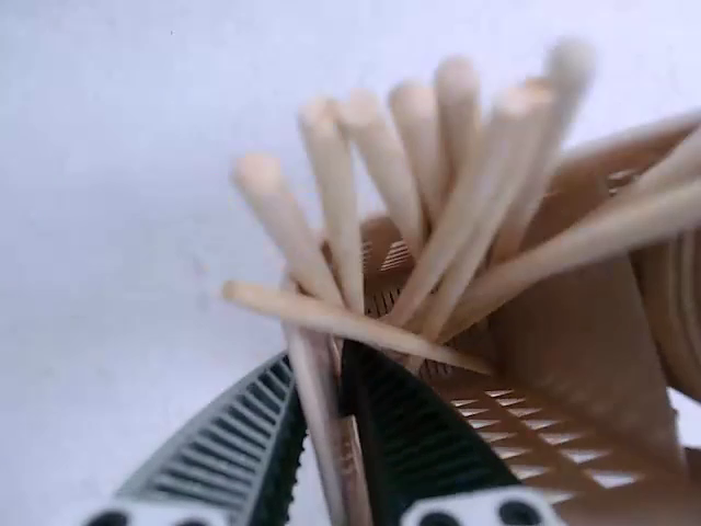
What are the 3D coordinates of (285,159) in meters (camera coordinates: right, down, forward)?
(-0.033, -0.052, 0.246)

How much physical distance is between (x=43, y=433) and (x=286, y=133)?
0.18 meters

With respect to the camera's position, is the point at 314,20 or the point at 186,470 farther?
the point at 314,20

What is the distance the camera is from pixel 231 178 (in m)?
0.24

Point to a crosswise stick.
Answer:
(338, 321)

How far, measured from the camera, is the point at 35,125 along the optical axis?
0.25m

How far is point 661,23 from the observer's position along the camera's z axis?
10.12 inches

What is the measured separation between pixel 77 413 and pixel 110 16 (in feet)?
0.65

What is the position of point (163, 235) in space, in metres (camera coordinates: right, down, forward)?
(-0.091, -0.014, 0.241)

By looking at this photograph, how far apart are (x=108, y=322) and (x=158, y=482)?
6.98 inches

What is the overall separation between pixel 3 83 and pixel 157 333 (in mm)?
151

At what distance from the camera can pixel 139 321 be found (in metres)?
0.24

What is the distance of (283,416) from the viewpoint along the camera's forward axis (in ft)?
0.32

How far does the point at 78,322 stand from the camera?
9.28 inches

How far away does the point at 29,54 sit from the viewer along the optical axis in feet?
0.83

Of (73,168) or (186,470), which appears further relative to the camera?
(73,168)

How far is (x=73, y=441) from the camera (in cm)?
23.1
